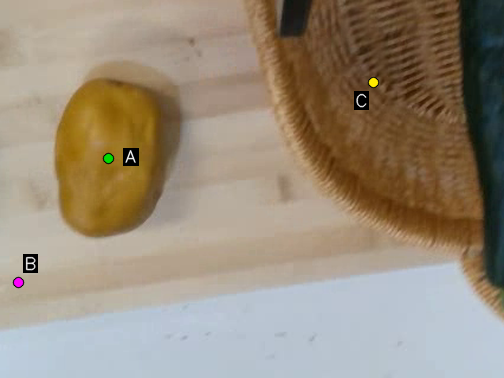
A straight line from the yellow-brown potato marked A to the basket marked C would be 6 inches long.
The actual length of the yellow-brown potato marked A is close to 4 inches.
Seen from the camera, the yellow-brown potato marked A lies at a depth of 15 inches.
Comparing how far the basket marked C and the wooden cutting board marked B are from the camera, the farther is the wooden cutting board.
